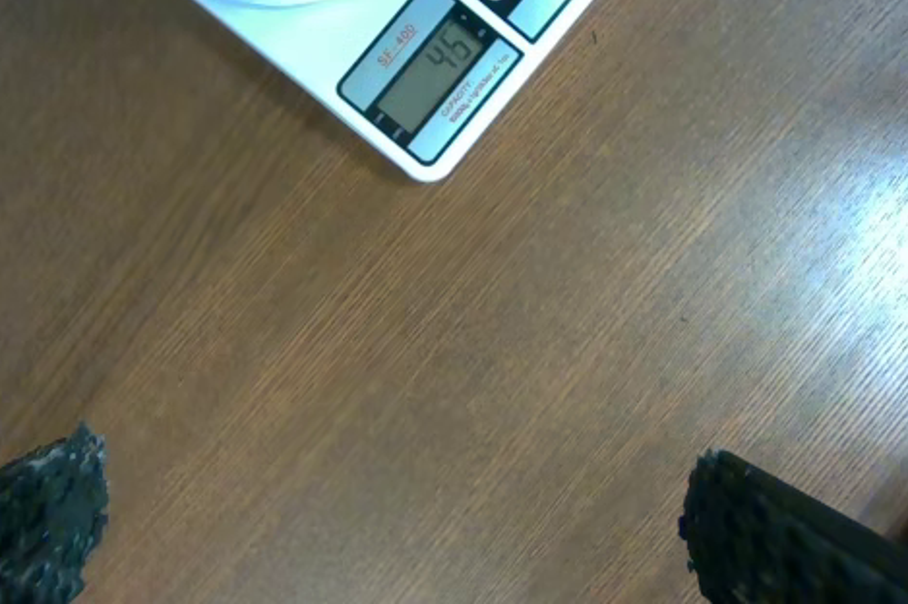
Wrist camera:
How much lateral travel brings the tool tip in line with the scale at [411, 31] in inches?
right by 0.1

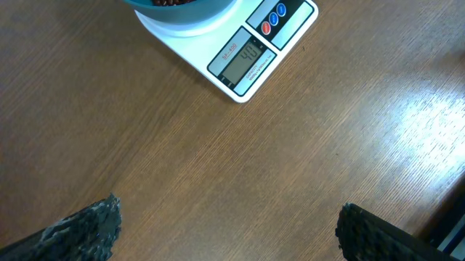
How much lateral travel brings the tool tip in line with the scale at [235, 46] in inches?
right by 0.1

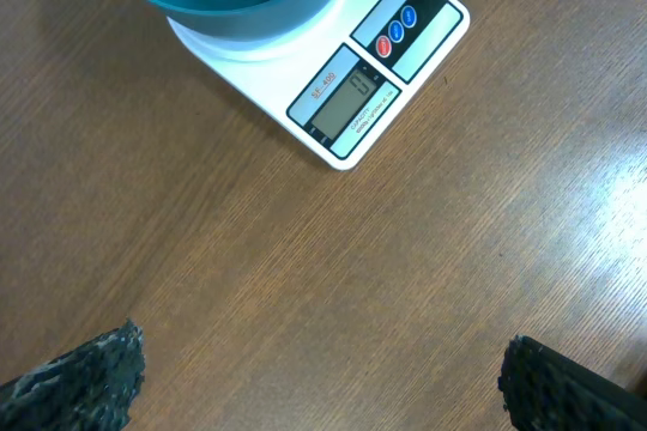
How much lateral travel brings the tool tip in line with the scale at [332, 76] in inches?
right by 0.1

